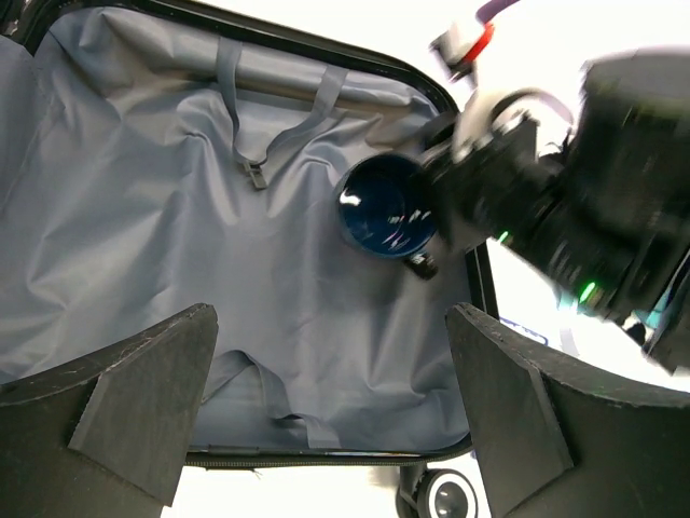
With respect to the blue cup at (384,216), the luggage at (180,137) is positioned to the left in the frame.
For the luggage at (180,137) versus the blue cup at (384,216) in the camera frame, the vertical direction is up.
